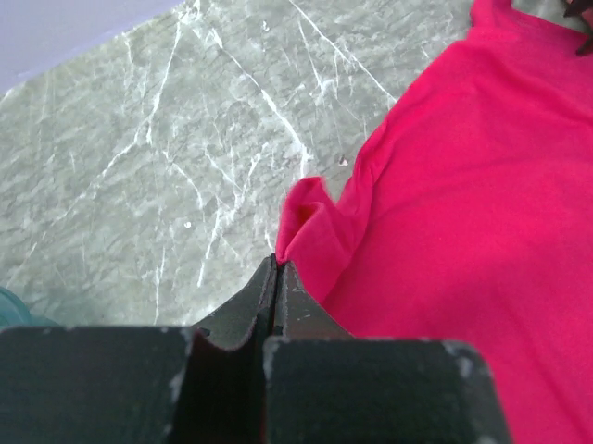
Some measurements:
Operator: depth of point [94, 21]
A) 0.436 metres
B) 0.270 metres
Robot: A)
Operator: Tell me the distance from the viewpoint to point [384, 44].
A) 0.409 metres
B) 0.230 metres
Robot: A)
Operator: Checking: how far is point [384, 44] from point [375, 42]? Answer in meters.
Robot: 0.010 metres.
